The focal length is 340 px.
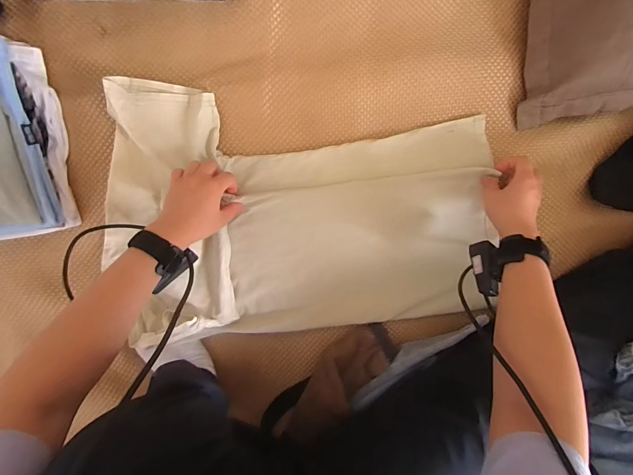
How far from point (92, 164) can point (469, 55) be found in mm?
541

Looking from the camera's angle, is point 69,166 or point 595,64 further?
point 69,166

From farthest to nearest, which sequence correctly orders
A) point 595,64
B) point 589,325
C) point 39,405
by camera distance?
1. point 589,325
2. point 595,64
3. point 39,405

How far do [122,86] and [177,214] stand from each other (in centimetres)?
18.9

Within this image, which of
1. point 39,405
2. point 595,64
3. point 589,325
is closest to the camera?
point 39,405

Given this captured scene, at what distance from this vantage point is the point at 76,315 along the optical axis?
313 millimetres

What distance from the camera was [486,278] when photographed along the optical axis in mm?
431

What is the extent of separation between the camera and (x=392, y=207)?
1.573 ft

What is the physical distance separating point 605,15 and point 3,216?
0.772 metres

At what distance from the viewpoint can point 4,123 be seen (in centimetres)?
38.6

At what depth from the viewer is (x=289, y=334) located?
53.4cm

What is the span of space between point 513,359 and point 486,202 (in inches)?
8.21

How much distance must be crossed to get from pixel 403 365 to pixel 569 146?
1.299 ft

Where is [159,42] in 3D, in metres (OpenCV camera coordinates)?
(-0.210, -0.261, 0.454)

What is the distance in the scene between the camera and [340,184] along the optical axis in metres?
0.469

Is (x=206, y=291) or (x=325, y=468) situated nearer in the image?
(x=325, y=468)

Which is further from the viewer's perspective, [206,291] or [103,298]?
[206,291]

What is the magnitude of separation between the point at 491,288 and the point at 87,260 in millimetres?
547

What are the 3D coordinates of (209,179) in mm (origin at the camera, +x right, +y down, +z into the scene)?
(-139, -76, 438)

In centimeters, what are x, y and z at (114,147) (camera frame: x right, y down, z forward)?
(-27.4, -12.2, 46.0)

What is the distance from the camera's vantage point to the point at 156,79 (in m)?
0.459

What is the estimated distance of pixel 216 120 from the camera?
1.516 feet

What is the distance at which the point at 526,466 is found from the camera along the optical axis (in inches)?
9.63
